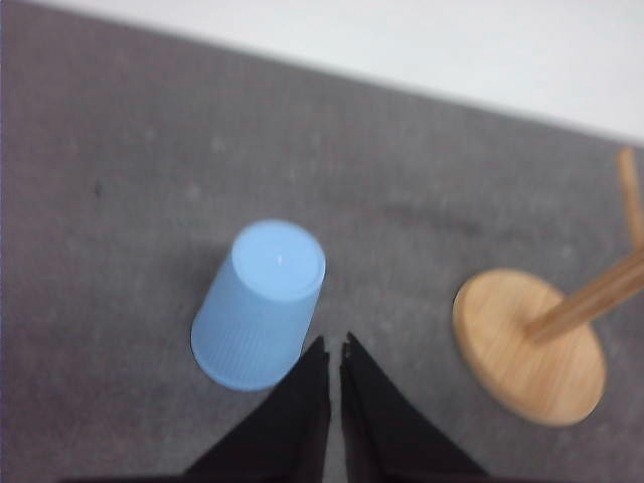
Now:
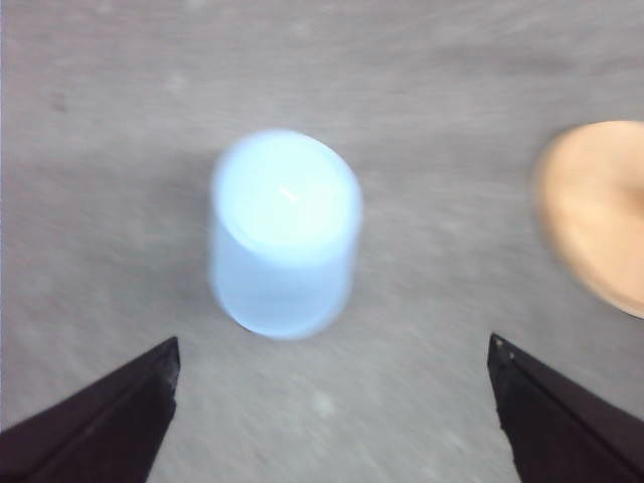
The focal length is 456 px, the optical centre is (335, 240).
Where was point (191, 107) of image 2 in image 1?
[201, 210]
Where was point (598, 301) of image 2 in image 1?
[494, 401]
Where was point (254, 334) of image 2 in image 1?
[218, 384]
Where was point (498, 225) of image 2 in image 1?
[421, 331]
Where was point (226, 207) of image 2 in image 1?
[234, 257]
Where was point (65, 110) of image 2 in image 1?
[104, 196]
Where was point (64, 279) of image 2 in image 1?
[73, 316]
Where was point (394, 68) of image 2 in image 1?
[354, 210]
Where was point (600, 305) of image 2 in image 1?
[496, 404]
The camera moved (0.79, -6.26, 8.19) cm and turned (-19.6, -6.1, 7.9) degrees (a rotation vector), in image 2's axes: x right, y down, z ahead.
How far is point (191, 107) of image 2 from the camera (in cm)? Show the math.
Same point in image 1: (201, 210)
Lens distortion: small
Corrected for the turn = (201, 210) rotated by (19.6, 6.1, -7.9) degrees = (230, 64)
Disparity in y = 64 - 107 = -43 px
Pixels from centre = 64 - 240 = -176 px
Depth = (focal length × move down - pixels from centre × move ahead) / disparity = (456 × (-6.26) - (-176) × 8.19) / (-43) = (-2854.56 - (-1441.44)) / (-43) = -1413.12 / (-43) = 32.9 cm
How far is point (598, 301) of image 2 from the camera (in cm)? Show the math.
Same point in image 1: (494, 401)
Lens distortion: small
Corrected for the turn = (494, 401) rotated by (19.6, 6.1, -7.9) degrees = (551, 216)
Disparity in y = 216 - 301 = -85 px
Pixels from centre = 216 - 240 = -24 px
Depth = (focal length × move down - pixels from centre × move ahead) / disparity = (456 × (-6.26) - (-24) × 8.19) / (-85) = (-2854.56 - (-196.56)) / (-85) = -2658 / (-85) = 31.3 cm
